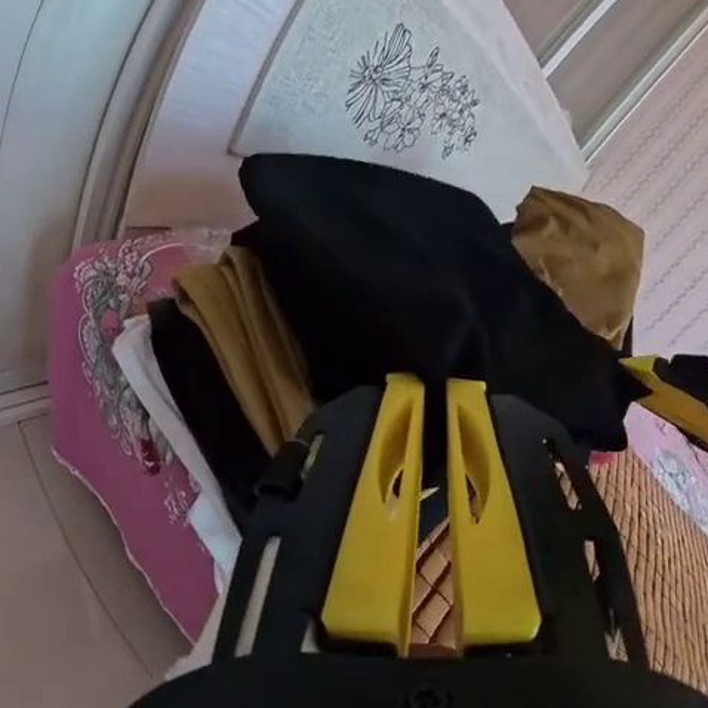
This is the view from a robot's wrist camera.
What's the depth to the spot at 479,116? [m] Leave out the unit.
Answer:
0.817
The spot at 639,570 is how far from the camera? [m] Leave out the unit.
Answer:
0.480
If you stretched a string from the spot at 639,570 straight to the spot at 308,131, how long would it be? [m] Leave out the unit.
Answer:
0.850
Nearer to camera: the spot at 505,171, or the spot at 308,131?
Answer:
spot at 308,131
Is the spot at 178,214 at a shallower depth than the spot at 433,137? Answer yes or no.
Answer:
yes
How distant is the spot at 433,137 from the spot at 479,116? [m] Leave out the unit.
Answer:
0.151
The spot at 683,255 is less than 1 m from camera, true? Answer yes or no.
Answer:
no
